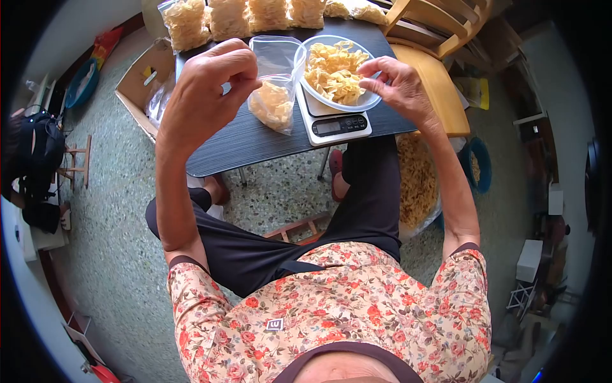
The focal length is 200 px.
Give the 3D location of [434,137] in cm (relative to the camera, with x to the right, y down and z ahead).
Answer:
(18.8, -7.1, 22.9)

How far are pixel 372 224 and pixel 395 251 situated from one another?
0.106 m

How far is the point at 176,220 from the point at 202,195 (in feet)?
1.255

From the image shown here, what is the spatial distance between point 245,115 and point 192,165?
141 millimetres

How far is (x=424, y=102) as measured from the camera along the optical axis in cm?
21.8

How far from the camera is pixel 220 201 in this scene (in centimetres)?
77.2

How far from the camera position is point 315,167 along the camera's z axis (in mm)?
907

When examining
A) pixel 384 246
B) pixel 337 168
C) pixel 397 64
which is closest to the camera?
pixel 397 64

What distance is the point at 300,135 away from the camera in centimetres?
37.4

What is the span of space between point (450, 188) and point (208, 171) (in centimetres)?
42.1

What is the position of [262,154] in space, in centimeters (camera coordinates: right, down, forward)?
(-7.7, -6.2, 35.9)

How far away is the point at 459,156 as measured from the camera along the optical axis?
3.694 feet

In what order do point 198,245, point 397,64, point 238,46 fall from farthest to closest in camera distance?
point 198,245 → point 397,64 → point 238,46

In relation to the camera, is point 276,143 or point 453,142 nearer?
point 276,143

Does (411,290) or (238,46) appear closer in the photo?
(238,46)

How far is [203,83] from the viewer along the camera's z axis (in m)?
0.124

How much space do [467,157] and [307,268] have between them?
1466 mm

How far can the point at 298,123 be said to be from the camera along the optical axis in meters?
0.373

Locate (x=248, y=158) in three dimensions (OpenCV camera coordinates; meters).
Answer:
(-0.101, -0.054, 0.352)

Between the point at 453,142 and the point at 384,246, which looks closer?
the point at 384,246

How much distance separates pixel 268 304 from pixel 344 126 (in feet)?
1.137

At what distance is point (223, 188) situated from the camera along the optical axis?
791mm

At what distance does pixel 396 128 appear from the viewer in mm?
422
